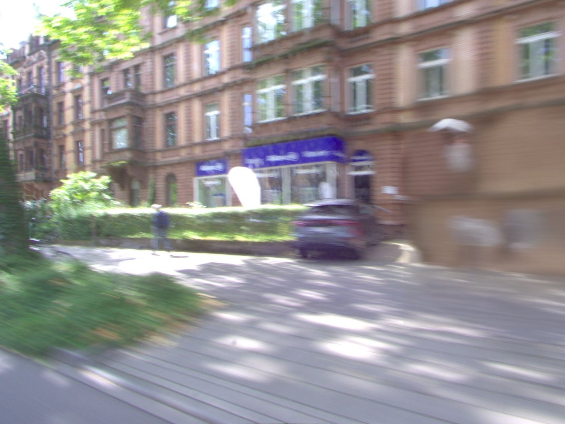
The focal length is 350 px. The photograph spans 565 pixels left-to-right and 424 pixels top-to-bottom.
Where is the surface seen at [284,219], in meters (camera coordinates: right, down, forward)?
(0.08, 0.26, 12.65)

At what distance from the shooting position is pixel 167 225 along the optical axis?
484 inches

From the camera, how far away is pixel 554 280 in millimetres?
6645

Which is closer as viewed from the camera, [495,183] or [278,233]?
[278,233]

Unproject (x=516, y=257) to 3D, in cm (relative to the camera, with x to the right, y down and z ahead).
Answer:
(563, 106, 828)

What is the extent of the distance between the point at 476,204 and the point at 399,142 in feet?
12.9

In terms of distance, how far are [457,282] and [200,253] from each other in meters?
8.26

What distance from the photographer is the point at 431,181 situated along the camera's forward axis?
15.0 metres

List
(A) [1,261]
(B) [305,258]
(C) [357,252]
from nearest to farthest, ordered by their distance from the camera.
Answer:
(A) [1,261] → (C) [357,252] → (B) [305,258]

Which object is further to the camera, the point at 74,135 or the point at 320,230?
the point at 74,135

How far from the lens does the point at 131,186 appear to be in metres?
24.9

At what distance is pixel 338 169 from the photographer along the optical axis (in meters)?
16.2

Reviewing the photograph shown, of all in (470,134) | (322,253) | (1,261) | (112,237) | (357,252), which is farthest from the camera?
(112,237)

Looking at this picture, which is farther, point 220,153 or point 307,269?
point 220,153

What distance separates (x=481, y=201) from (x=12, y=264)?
14.8 metres

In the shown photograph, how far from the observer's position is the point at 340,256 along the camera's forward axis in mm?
10415

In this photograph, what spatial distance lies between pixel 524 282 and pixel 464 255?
11.8 feet

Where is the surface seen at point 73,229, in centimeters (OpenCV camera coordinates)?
(-1060, 84, 1771)

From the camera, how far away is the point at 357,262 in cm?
933

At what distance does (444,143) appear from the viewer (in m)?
14.7

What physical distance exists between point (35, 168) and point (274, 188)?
24.2 metres

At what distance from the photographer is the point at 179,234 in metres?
13.6

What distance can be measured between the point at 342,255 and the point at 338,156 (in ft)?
19.9
